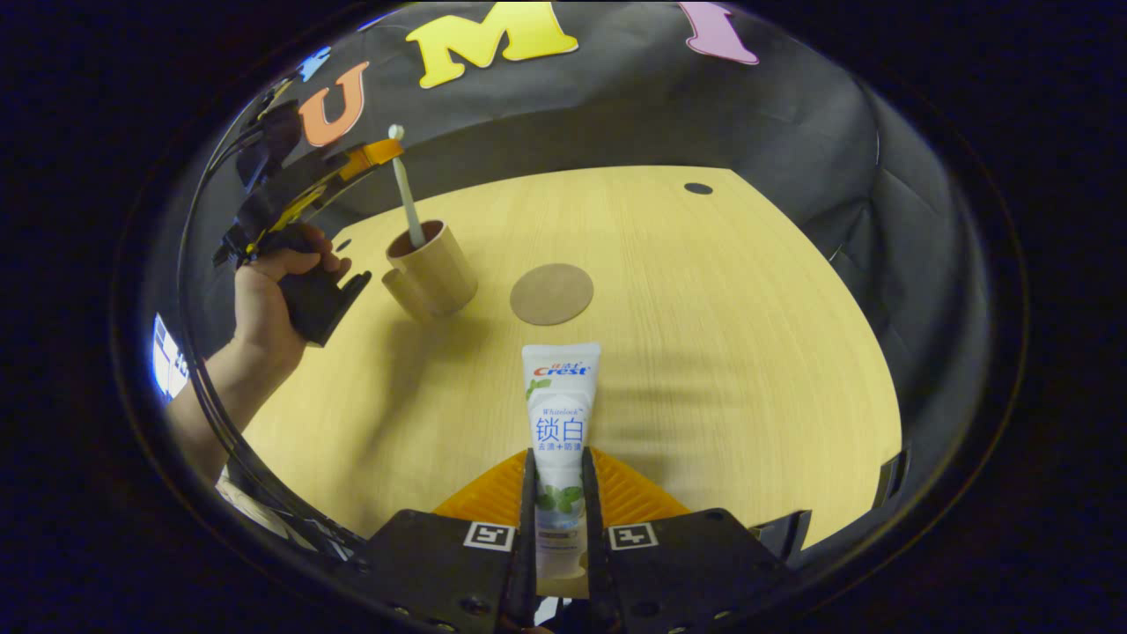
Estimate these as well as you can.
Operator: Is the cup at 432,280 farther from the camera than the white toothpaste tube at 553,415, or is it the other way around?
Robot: In terms of distance to the camera, between the cup at 432,280 and the white toothpaste tube at 553,415 the larger belongs to the cup.
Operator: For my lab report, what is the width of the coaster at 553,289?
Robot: The estimated width of the coaster at 553,289 is 3.8 inches.
